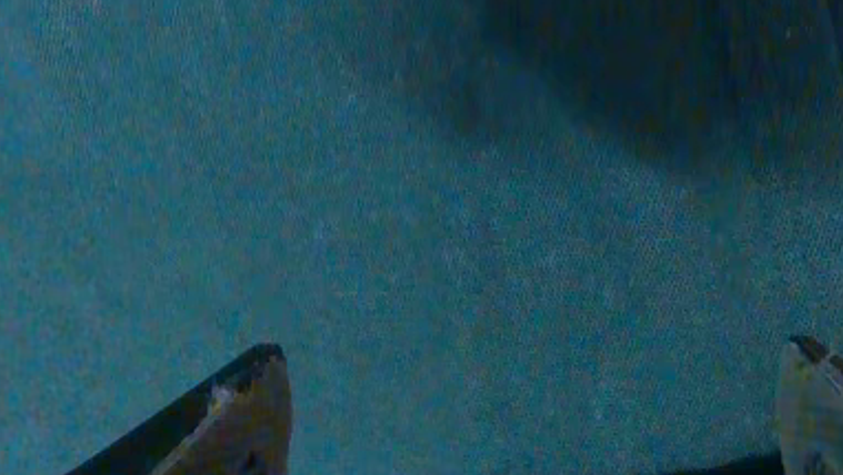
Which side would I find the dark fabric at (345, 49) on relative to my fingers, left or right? left
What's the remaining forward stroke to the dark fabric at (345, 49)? about 6.9 centimeters
